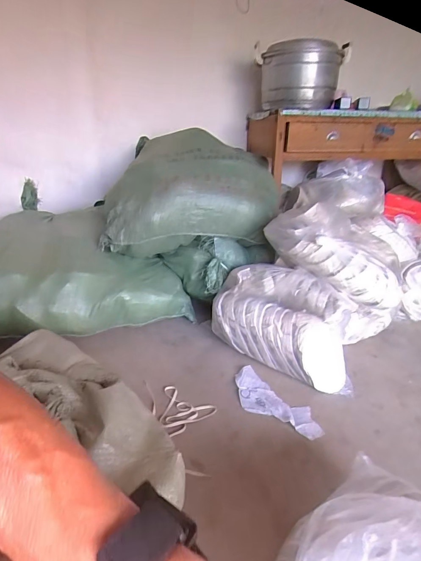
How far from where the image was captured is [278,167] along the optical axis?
5.211 ft

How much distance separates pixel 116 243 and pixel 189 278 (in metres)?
0.316

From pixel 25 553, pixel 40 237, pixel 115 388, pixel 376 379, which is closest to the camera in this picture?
pixel 25 553

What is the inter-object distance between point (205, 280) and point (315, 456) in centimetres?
68.6

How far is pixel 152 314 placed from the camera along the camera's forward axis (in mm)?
1270

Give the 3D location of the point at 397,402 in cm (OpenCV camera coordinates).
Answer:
(54.3, 35.5, 98.8)

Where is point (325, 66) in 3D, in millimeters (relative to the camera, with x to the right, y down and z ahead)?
(487, -907, 1440)

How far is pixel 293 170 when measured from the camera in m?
2.099

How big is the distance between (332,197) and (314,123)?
0.340 metres

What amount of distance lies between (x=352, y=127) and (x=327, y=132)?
0.120 metres

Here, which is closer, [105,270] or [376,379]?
[376,379]

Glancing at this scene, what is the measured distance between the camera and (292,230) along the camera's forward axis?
3.579 feet

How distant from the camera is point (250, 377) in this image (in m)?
1.072

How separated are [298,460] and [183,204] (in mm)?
912

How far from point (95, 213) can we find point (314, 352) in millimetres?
1163

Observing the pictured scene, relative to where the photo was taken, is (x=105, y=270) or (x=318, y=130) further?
(x=318, y=130)

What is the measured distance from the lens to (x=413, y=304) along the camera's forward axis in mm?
1348

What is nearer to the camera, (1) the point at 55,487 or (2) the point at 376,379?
(1) the point at 55,487

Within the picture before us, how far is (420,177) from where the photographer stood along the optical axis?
1.852m

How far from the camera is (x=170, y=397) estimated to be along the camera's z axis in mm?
1002

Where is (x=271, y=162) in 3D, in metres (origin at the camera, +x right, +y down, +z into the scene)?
(0.295, -0.573, 1.653)

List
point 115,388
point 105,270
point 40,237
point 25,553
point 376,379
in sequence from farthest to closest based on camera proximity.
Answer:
point 40,237 > point 105,270 > point 376,379 > point 115,388 > point 25,553

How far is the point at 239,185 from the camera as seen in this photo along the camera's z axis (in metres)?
1.302
